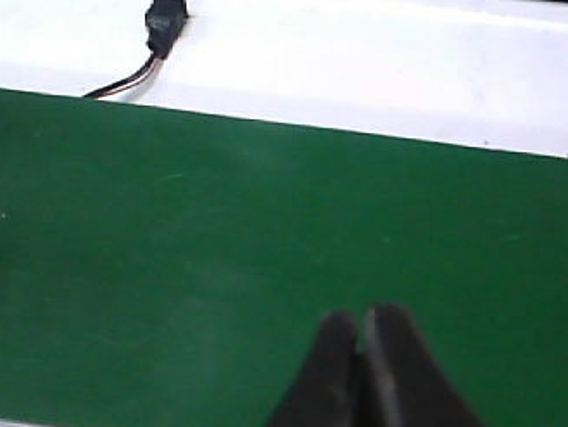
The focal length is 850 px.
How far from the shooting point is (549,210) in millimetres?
347

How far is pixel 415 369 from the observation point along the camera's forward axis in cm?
9.6

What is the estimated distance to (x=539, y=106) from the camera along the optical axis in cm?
46.2

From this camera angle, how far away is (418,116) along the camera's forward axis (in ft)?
1.52

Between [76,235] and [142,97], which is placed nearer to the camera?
[76,235]

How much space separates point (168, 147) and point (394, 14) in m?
0.20

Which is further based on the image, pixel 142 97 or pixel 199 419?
pixel 142 97

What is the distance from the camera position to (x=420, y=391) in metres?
0.09

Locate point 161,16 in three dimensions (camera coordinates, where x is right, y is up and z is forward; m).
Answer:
(-0.072, 0.115, 0.499)

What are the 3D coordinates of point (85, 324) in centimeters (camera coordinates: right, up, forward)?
(-7.5, -4.2, 33.8)

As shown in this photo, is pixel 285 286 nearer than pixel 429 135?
Yes

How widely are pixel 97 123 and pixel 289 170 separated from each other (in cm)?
9.1

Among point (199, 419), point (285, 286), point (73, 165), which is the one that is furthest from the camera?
point (73, 165)

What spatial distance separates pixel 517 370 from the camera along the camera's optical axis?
0.31m

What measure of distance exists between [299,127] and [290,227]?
0.168 feet

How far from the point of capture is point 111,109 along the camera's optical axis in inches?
15.43

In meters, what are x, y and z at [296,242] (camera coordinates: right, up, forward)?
(0.005, -0.012, 0.349)

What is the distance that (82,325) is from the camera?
337mm

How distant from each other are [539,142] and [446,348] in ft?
0.57

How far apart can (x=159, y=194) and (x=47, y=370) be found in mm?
83

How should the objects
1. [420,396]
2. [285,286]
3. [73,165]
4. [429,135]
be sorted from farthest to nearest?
[429,135] → [73,165] → [285,286] → [420,396]

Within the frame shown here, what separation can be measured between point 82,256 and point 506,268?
0.559 ft

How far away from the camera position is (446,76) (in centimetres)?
47.8
